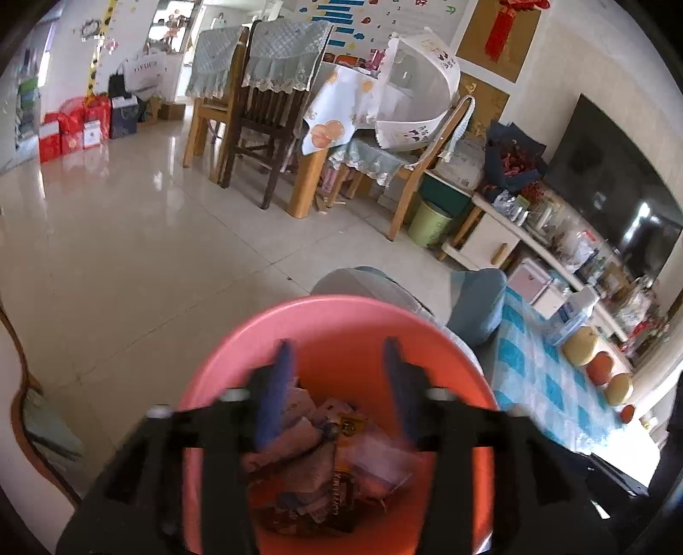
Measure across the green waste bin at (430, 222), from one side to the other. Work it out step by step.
True span ≈ 18.8 cm
Edge pixels: (414, 216), (441, 234)
Span in pixels = √((441 − 414)² + (234 − 216)²) = 32 px
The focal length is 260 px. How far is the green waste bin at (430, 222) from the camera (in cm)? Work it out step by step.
Depth = focal length × true span ÷ span in pixels = 260 × 18.8 ÷ 32 = 152.8 cm
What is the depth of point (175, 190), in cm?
116.7
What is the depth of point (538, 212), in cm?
108.8
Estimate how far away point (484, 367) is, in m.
0.293
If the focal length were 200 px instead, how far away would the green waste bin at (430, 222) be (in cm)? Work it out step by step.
Depth = focal length × true span ÷ span in pixels = 200 × 18.8 ÷ 32 = 117.5 cm
